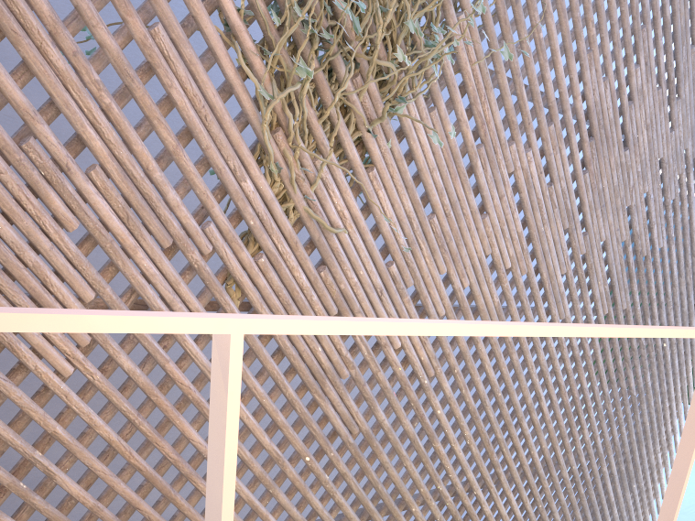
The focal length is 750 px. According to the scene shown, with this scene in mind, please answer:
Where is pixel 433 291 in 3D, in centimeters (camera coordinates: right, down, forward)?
(30, 11, 274)

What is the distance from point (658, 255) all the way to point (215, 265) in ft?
7.28

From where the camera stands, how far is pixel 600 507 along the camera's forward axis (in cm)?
431

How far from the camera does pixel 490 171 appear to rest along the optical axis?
288 centimetres

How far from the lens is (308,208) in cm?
226

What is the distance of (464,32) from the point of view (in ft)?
8.18

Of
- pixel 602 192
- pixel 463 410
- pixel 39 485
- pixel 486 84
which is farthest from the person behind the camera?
pixel 602 192

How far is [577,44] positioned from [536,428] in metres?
1.50

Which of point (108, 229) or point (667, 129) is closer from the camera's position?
point (108, 229)

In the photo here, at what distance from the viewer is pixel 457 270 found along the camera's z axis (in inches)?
112

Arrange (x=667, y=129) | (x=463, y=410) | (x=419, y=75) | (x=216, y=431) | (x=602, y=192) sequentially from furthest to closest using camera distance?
(x=667, y=129) > (x=602, y=192) > (x=463, y=410) > (x=419, y=75) > (x=216, y=431)

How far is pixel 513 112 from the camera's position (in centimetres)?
293

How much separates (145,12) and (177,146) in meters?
0.27

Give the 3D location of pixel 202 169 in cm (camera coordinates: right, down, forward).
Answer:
(-36, -20, 208)

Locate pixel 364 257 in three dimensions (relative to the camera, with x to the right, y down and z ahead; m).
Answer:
(0.05, 0.00, 2.46)

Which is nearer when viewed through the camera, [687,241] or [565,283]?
[565,283]

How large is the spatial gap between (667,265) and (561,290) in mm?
1082

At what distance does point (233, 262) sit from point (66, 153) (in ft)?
1.61

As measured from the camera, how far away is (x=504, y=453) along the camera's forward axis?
3285mm

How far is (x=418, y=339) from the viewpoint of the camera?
8.90ft

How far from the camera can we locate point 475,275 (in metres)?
2.93

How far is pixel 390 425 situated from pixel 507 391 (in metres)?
0.79

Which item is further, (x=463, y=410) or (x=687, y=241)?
(x=687, y=241)
